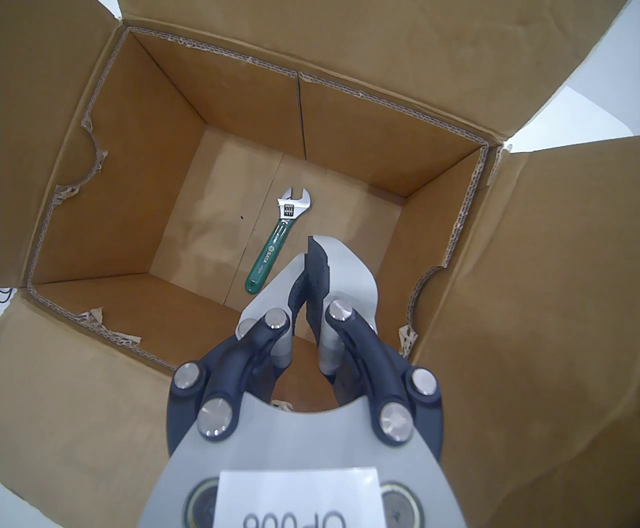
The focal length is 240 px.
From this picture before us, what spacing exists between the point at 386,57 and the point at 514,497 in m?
0.25

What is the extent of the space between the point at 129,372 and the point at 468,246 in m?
0.25

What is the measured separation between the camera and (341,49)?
14.4 cm

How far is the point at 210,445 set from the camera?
0.05 meters

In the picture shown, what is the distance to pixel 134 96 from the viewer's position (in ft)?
0.67

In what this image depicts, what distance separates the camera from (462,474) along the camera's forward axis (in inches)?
4.73

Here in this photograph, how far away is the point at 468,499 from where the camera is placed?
114 millimetres

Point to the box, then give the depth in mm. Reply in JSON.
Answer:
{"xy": [350, 125], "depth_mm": 203}

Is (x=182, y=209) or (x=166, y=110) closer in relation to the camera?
(x=166, y=110)

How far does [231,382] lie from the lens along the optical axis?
0.06 m

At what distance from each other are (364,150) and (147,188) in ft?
0.78

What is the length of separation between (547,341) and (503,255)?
0.172 ft

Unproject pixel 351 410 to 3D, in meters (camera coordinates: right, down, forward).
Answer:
(0.011, 0.040, 0.060)

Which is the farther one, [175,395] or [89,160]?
[89,160]

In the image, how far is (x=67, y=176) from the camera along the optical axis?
177 mm

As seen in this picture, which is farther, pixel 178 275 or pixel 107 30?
pixel 178 275

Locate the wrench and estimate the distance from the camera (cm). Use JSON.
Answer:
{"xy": [277, 238], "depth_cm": 31.0}

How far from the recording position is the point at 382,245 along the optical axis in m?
0.31

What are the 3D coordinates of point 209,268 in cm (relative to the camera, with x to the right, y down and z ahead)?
(-13.5, 1.7, 32.2)
